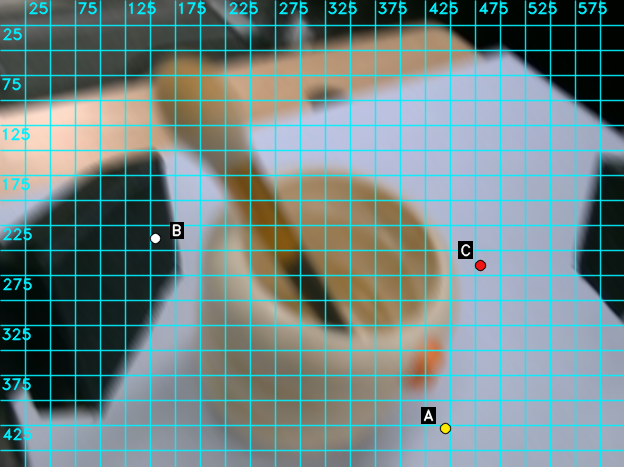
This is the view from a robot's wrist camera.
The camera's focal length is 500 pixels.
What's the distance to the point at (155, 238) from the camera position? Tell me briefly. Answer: It's roughly 3.6 inches from the lens.
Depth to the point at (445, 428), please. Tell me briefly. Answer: It's 9.9 inches away.
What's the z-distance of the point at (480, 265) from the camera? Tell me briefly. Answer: The point at (480, 265) sits about 13.2 inches away.
